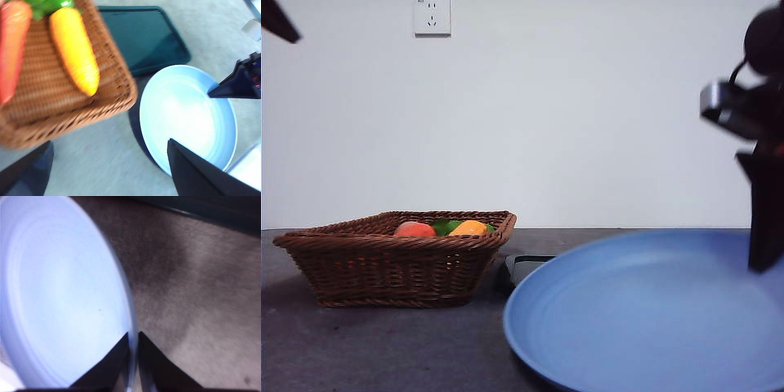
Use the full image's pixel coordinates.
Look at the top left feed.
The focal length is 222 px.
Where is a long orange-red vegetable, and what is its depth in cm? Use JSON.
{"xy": [10, 47], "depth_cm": 28.5}
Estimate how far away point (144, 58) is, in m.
0.46
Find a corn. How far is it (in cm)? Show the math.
Pixel: (75, 50)
Edge pixels: (60, 9), (90, 95)
Size in pixels = √((90 − 60)² + (95 − 9)²) = 91 px
True size ≈ 13.8 cm
Distance from the camera = focal length × true size / size in pixels = 222 × 13.8 / 91 = 33.7 cm
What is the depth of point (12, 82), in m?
0.28
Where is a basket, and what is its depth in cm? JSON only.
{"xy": [117, 79], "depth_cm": 33.2}
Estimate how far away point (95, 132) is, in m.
0.34
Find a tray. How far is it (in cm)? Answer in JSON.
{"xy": [144, 35], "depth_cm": 49.6}
